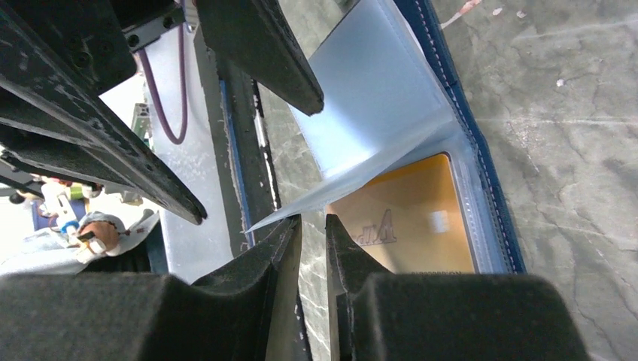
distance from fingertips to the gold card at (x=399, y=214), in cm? 4.1cm.
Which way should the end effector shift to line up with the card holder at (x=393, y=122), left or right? Right.
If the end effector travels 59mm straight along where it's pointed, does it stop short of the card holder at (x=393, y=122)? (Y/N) N.
